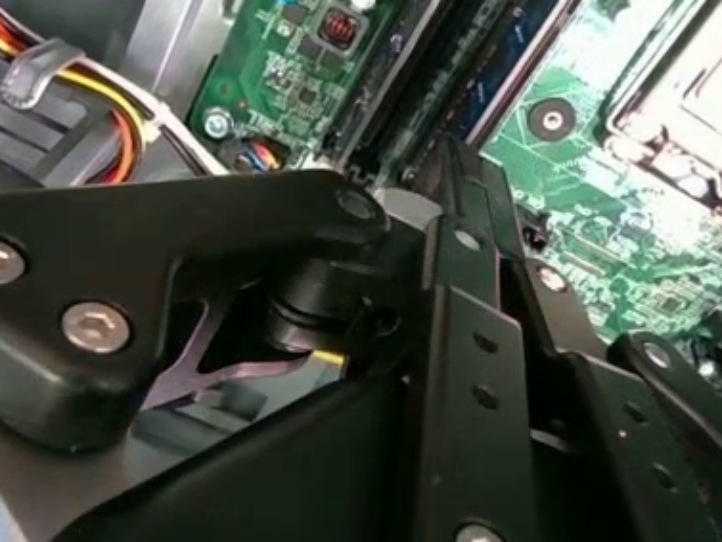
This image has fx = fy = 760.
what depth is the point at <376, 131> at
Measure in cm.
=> 18
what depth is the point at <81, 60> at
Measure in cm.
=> 18
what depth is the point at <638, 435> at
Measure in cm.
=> 9
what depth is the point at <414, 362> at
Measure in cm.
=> 9
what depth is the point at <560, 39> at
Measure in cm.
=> 18
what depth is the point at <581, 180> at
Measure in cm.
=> 20
